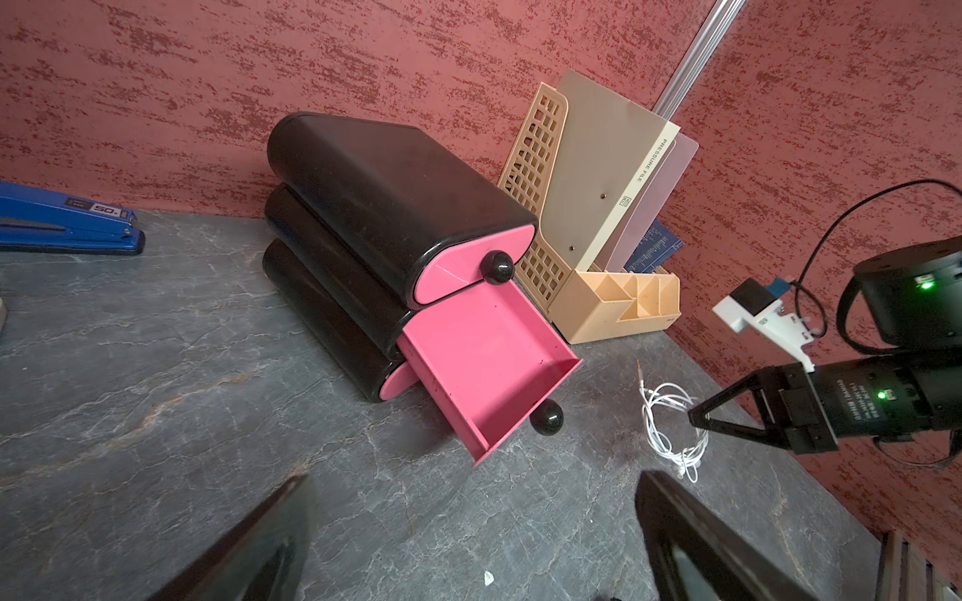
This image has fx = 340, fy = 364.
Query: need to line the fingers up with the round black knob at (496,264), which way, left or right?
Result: right
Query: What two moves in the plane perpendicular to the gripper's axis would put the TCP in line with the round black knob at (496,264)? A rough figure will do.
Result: right 2 cm and down 2 cm
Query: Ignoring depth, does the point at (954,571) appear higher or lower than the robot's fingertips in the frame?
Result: lower
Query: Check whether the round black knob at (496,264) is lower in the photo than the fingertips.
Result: no
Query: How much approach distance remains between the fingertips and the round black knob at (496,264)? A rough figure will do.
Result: 21 cm
